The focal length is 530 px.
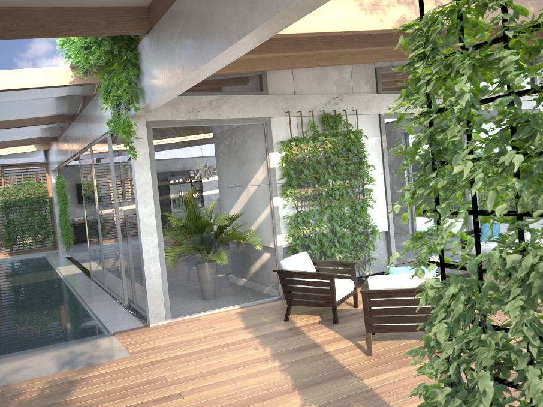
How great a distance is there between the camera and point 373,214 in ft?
28.1

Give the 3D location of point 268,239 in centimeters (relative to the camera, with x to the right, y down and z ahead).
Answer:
(-5, 52, 773)

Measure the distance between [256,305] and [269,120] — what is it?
265 centimetres

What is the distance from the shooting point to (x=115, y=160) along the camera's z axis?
328 inches

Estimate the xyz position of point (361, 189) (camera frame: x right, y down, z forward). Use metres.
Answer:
(1.41, -0.23, 8.30)

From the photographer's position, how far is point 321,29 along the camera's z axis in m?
5.45

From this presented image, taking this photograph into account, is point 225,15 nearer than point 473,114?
No

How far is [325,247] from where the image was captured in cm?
779

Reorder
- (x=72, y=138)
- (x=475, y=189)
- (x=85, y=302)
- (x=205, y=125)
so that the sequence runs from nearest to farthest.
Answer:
(x=475, y=189) < (x=205, y=125) < (x=85, y=302) < (x=72, y=138)

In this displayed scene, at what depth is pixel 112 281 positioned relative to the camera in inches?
364

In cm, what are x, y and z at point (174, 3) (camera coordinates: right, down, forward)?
(-87, -179, 473)

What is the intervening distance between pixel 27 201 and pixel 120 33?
48.4 feet

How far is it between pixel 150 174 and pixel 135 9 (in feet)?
7.09

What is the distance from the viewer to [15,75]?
736 cm

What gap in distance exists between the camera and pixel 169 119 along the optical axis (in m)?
7.02

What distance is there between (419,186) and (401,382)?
263 cm

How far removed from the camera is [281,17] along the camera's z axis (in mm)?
3160

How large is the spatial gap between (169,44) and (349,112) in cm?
397

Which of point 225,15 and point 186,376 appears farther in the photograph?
point 186,376

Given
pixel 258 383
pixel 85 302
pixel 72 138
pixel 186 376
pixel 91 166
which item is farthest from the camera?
pixel 72 138

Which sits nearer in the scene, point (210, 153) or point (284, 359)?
point (284, 359)

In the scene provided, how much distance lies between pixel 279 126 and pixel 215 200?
58.1 inches

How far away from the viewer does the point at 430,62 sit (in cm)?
207
